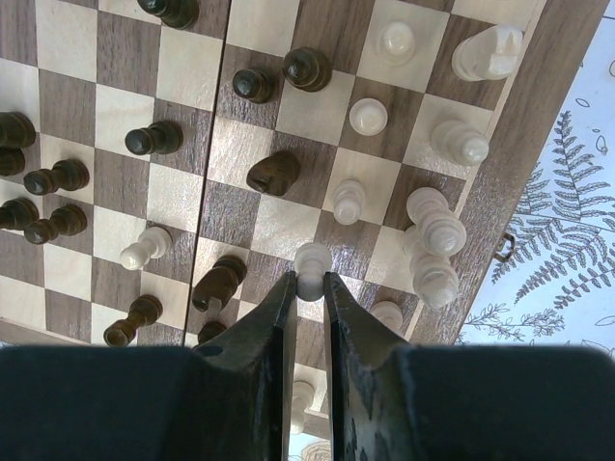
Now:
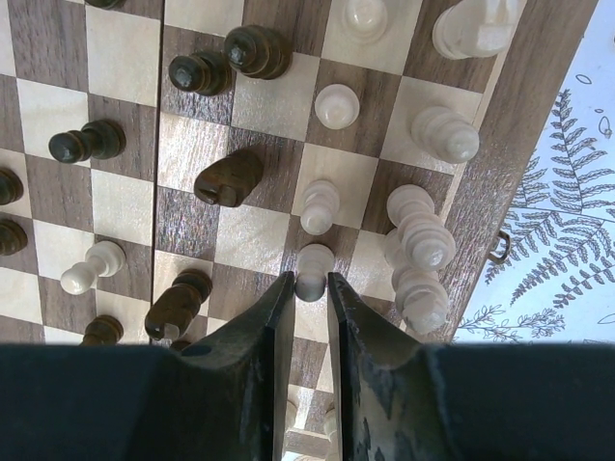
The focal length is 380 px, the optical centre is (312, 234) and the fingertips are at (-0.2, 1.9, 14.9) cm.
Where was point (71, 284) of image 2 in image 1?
[129, 260]
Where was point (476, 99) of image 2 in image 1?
[487, 115]
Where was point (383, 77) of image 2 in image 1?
[408, 94]
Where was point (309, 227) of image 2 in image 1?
[341, 217]
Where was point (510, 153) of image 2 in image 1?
[516, 163]
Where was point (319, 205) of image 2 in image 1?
[349, 199]
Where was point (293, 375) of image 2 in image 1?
[314, 359]
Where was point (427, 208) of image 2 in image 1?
[442, 206]
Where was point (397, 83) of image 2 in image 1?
[420, 99]
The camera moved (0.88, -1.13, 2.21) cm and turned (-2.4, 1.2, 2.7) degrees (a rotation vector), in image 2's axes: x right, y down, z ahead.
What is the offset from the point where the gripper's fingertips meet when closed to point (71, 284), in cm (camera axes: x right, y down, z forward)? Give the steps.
Same point in image 1: (129, 260)
Lens distortion: small
Corrected for the turn = (129, 260) rotated by (2.4, -1.2, -2.7) degrees = (121, 253)
Shift in x = 121 − 71 = 50 px
Pixels from centre = 121 − 312 = -191 px
Depth = (focal length × move right − pixels from centre × move ahead) ÷ shift = (380 × 0.88 − (-191) × 2.21) ÷ 50 = (334.4 − (-422.11)) ÷ 50 = 756.51 ÷ 50 = 15.1 cm
Right of the camera = (x − centre x) × depth ÷ focal length = (71 − 312) × 15.1 ÷ 380 = -9.6 cm
Down from the camera = (y − centre y) × depth ÷ focal length = (284 − 234) × 15.1 ÷ 380 = 2.0 cm
From the fingertips = (right, down, depth) − fingertips = (-9.6, 2.0, 15.1) − (-0.2, 1.9, 14.9) = (-9.4, 0.1, 0.2) cm
Between the fingers? no
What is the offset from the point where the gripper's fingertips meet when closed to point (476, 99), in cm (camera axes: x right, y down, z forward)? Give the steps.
Same point in image 1: (487, 115)
Lens distortion: small
Corrected for the turn = (487, 115) rotated by (2.4, -1.2, -2.7) degrees = (474, 90)
Shift in y = 90 − 99 = -9 px, too small to triangulate
Depth by eye ≈ 13.6 cm
Right of the camera = (x − centre x) × depth ÷ focal length = (476 − 312) × 13.6 ÷ 380 = 5.9 cm
Down from the camera = (y − centre y) × depth ÷ focal length = (99 − 234) × 13.6 ÷ 380 = -4.8 cm
From the fingertips = (right, down, depth) − fingertips = (5.9, -4.8, 13.6) − (-0.2, 1.9, 14.9) = (6.1, -6.7, -1.3) cm
Between the fingers? no
